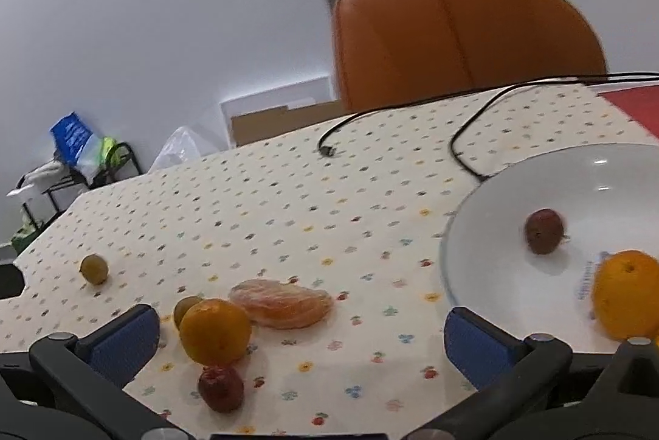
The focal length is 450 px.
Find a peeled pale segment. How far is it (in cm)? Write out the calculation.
Pixel: (274, 305)
Endpoints: (229, 295), (326, 315)
Size in pixels = √((326 − 229)² + (315 − 295)²) = 99 px
Actual size ≈ 6.0 cm
Distance = focal length × actual size ÷ size in pixels = 450 × 6.0 ÷ 99 = 27.3 cm
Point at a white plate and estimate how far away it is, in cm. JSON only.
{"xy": [619, 198], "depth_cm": 23.9}
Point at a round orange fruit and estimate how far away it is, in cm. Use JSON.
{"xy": [632, 291], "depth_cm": 15.3}
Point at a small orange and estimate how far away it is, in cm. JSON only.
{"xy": [217, 330], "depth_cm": 23.2}
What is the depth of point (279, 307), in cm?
25.2
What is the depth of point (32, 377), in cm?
7.5
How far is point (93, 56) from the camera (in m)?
1.757
